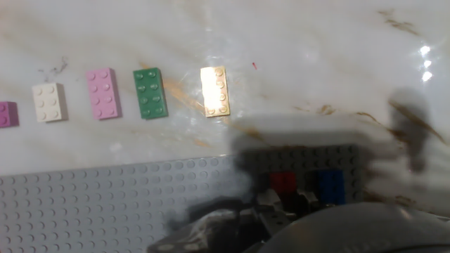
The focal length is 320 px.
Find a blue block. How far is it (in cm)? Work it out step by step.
Pixel: (330, 176)
Endpoints: (319, 188), (344, 186)
Size in pixels = sqrt((344 - 319)^2 + (188 - 186)^2) = 25 px
Physical size ≈ 1.6 cm
Depth = focal length * physical size / size in pixels = 320 * 1.6 / 25 = 20.5 cm
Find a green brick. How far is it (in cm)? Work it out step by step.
Pixel: (148, 76)
Endpoints: (146, 68), (155, 118)
Size in pixels = sqrt((155 - 146)^2 + (118 - 68)^2) = 51 px
Physical size ≈ 3.3 cm
Depth = focal length * physical size / size in pixels = 320 * 3.3 / 51 = 20.7 cm
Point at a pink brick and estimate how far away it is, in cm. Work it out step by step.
Pixel: (102, 85)
Endpoints: (99, 69), (108, 118)
Size in pixels = sqrt((108 - 99)^2 + (118 - 69)^2) = 50 px
Physical size ≈ 3.2 cm
Depth = focal length * physical size / size in pixels = 320 * 3.2 / 50 = 20.5 cm
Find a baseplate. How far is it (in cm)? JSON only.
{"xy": [99, 210], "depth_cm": 21.6}
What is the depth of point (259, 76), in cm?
21.9
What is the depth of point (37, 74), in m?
0.22
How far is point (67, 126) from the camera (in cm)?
21.7
